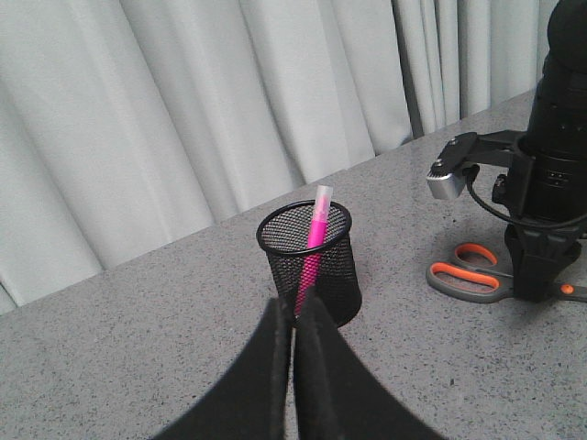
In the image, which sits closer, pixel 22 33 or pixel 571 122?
pixel 571 122

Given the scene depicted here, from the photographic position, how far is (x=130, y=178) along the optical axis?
57.5 centimetres

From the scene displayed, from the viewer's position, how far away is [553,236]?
12.75 inches

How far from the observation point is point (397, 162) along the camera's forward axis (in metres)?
0.696

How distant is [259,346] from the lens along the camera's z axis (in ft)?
0.283

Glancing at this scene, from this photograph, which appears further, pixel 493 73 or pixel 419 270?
pixel 493 73

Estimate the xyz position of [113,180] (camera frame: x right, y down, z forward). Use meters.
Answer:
(-0.230, -0.027, 0.577)

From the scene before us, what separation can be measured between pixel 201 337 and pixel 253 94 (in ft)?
1.068

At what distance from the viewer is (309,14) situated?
589 mm

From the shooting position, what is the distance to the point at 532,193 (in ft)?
1.096

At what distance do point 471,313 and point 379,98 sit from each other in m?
0.423

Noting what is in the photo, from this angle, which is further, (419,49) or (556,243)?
(419,49)

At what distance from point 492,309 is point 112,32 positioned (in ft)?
1.551

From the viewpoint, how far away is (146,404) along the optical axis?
391mm

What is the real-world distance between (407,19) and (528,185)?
44.8 centimetres

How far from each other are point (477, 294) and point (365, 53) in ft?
1.381

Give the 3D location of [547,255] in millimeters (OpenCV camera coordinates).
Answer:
(184, 39, 331)

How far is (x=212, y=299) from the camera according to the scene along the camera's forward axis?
1.630ft

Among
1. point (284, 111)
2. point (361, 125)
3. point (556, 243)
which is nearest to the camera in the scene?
point (556, 243)

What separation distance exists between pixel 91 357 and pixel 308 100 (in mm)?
418

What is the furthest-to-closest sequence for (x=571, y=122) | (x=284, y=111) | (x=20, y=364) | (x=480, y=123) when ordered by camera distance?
(x=480, y=123) > (x=284, y=111) > (x=20, y=364) > (x=571, y=122)

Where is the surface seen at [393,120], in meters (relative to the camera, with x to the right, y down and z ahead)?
(0.167, -0.137, 0.765)

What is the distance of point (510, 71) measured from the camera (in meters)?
0.821
